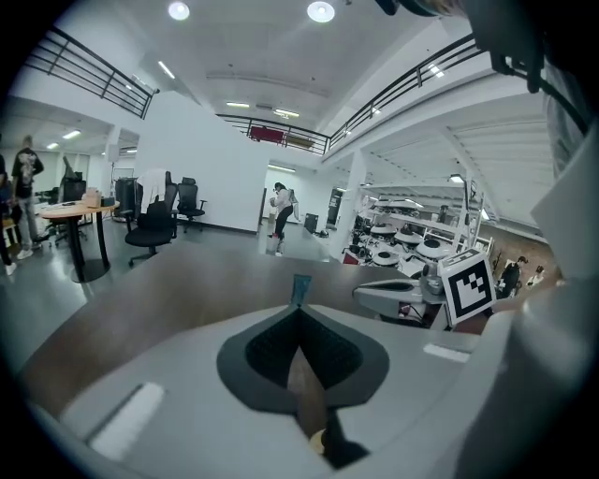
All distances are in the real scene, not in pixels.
point-to-point distance the spot at pixel (255, 208)–the spot at pixel (389, 147): 3.3 m
depth order the spot at pixel (336, 194) vs the spot at pixel (238, 221) - farther: the spot at pixel (336, 194)
depth reading for the spot at pixel (326, 269): 0.6 m
the spot at pixel (255, 208) z-depth: 3.4 m
the spot at pixel (186, 230) → the spot at pixel (336, 194) length: 5.2 m
the spot at pixel (238, 221) distance from the spot at pixel (326, 269): 3.2 m
viewer distance to the spot at pixel (222, 177): 3.0 m
depth reading for the spot at pixel (186, 230): 2.6 m
